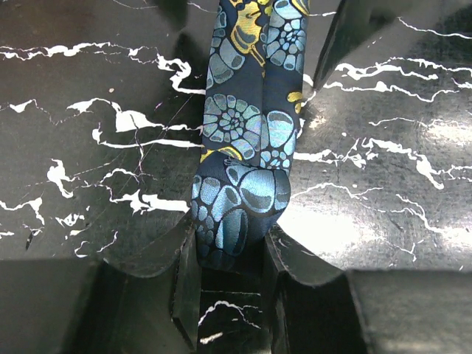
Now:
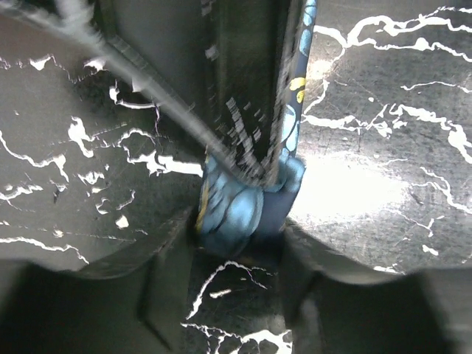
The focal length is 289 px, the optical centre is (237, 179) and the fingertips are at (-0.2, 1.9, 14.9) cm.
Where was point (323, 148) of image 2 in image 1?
[305, 180]
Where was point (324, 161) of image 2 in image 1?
[306, 193]
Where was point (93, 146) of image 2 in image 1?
[73, 186]
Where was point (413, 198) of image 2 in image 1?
[393, 224]
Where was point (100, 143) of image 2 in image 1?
[81, 183]
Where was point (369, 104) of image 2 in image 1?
[342, 138]
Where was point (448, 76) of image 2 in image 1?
[407, 113]
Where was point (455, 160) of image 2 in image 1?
[425, 186]
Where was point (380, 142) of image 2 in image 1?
[356, 173]
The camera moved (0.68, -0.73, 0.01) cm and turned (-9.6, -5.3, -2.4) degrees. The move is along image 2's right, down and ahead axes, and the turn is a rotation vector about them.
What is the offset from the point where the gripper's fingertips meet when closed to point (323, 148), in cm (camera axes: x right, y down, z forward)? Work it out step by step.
In image 1: (305, 180)
Lens distortion: small
With the camera's turn undone = (305, 180) rotated by (9.6, 5.3, 2.4) degrees = (336, 134)
Parallax in y = 134 - 148 = -14 px
Pixels from centre = 134 - 179 = -45 px
Depth = (focal length * move down - pixels from centre * move ahead) / parallax = (289 * (-0.73) - (-45) * 0.01) / (-14) = (-210.97 - (-0.45)) / (-14) = -210.52 / (-14) = 15.0 cm
Right of the camera = (x - centre x) * depth / focal length = (323 - 237) * 15.0 / 289 = 4.5 cm
Down from the camera = (y - centre y) * depth / focal length = (148 - 179) * 15.0 / 289 = -1.6 cm
Offset = (right, down, depth) - fingertips = (4.5, -1.6, 15.0) - (-0.2, 1.9, 14.9) = (4.7, -3.5, 0.1) cm
Would the fingertips close on that exact spot? no
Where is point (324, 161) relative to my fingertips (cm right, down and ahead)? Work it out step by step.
In image 1: (306, 193)
Lens distortion: small
With the camera's turn undone = (306, 193) rotated by (9.6, 5.3, 2.4) degrees = (336, 148)
Parallax in y = 148 - 161 = -13 px
Pixels from centre = 148 - 179 = -31 px
Depth = (focal length * move down - pixels from centre * move ahead) / parallax = (289 * (-0.73) - (-31) * 0.01) / (-13) = (-210.97 - (-0.31)) / (-13) = -210.66 / (-13) = 16.2 cm
Right of the camera = (x - centre x) * depth / focal length = (324 - 237) * 16.2 / 289 = 4.9 cm
Down from the camera = (y - centre y) * depth / focal length = (161 - 179) * 16.2 / 289 = -1.0 cm
Offset = (right, down, depth) - fingertips = (4.9, -1.0, 16.2) - (-0.2, 1.9, 14.9) = (5.1, -2.9, 1.3) cm
Would the fingertips close on that exact spot? no
